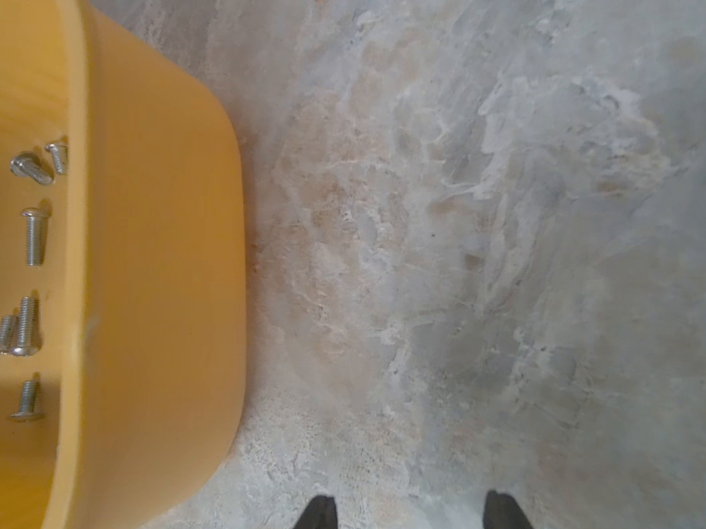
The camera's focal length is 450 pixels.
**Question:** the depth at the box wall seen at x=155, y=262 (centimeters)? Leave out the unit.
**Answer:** 11.9

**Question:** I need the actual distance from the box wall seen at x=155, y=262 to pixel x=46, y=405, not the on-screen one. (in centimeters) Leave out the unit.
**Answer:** 14.1

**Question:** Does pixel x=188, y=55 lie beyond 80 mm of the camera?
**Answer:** Yes

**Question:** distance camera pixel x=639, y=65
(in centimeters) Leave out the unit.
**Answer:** 10.8

